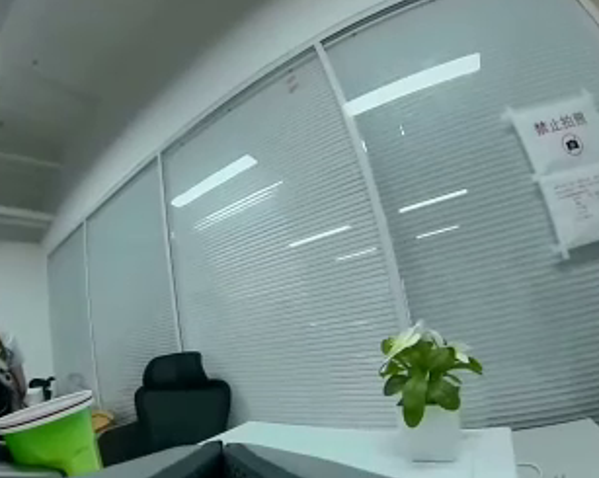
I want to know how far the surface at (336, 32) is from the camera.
1325 millimetres
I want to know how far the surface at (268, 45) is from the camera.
1521 millimetres
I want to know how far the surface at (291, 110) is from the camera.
1386 millimetres
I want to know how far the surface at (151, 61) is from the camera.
2054 millimetres
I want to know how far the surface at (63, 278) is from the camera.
2346 millimetres
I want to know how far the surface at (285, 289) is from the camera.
1237 millimetres
